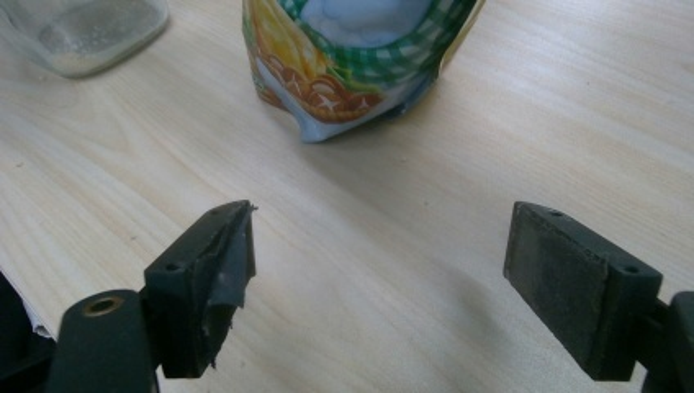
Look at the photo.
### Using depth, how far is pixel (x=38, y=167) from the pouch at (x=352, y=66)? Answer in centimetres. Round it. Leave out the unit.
15

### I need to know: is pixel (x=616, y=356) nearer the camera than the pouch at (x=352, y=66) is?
Yep.

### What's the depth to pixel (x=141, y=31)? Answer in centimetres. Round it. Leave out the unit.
18

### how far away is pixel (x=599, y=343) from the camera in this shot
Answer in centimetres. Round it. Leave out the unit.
7

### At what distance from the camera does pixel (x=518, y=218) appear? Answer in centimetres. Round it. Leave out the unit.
9

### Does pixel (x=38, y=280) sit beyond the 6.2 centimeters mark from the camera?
Yep.

